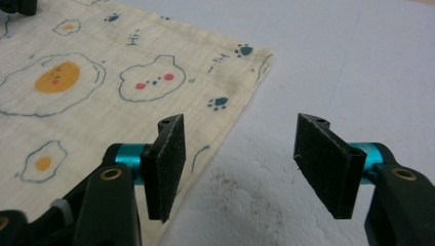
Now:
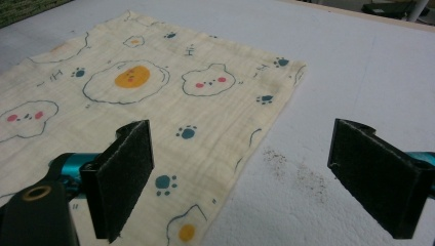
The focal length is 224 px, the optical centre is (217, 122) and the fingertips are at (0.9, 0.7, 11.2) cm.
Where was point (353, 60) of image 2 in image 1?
[331, 45]
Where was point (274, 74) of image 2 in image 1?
[234, 67]
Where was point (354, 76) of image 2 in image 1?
[331, 65]
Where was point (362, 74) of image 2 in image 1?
[341, 62]
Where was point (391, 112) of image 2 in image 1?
[371, 113]
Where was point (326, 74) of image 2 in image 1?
[298, 64]
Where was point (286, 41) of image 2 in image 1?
[253, 21]
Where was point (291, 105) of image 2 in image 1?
[252, 108]
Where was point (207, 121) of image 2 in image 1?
[144, 137]
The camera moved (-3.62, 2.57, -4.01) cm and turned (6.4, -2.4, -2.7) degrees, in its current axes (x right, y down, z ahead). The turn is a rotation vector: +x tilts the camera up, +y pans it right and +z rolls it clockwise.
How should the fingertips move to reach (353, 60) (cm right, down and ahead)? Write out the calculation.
In image 1: (331, 45)
Lens distortion: small
Without the rotation = (331, 45) rotated by (-6.4, 2.4, 2.7) degrees = (342, 76)
Disparity in y = 76 - 60 = 16 px
Pixels from centre = 76 - 122 = -46 px
Depth = (focal length × move down - pixels from centre × move ahead) / disparity = (224 × 2.57 - (-46) × (-4.01)) / 16 = (575.68 - 184.46) / 16 = 391.22 / 16 = 24.5 cm
Right of the camera ≈ 15.1 cm
Down from the camera ≈ -6.8 cm
From the fingertips = (right, down, depth) - fingertips = (15.1, -6.8, 24.5) - (0.9, 0.7, 11.2) = (14.2, -7.5, 13.3) cm
Would the fingertips close on that exact spot? no
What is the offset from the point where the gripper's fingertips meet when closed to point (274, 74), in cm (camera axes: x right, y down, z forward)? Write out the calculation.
In image 1: (234, 67)
Lens distortion: small
Without the rotation = (234, 67) rotated by (-6.4, 2.4, 2.7) degrees = (245, 94)
Disparity in x = 245 - 274 = -29 px
Pixels from centre = 245 - 217 = 28 px
Depth = (focal length × move right - pixels from centre × move ahead) / disparity = (224 × (-3.62) - 28 × (-4.01)) / (-29) = (-810.88 - (-112.28)) / (-29) = -698.6 / (-29) = 24.1 cm
Right of the camera = (x - centre x) × depth / focal length = (274 - 217) × 24.1 / 224 = 6.1 cm
Down from the camera = (y - centre y) × depth / focal length = (74 - 122) × 24.1 / 224 = -5.2 cm
From the fingertips = (right, down, depth) - fingertips = (6.1, -5.2, 24.1) - (0.9, 0.7, 11.2) = (5.2, -5.9, 12.9) cm
Would the fingertips close on that exact spot? no
